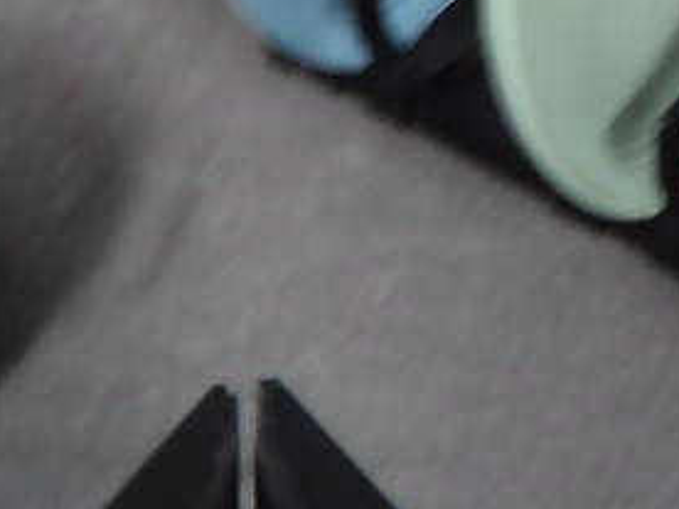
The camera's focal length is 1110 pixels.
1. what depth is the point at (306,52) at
~501 millimetres
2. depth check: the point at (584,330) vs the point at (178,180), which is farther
the point at (178,180)
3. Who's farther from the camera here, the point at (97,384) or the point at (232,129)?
the point at (232,129)
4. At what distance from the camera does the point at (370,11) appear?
~500 millimetres
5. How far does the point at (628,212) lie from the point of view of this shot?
~439 millimetres
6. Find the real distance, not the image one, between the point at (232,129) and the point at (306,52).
~68 millimetres
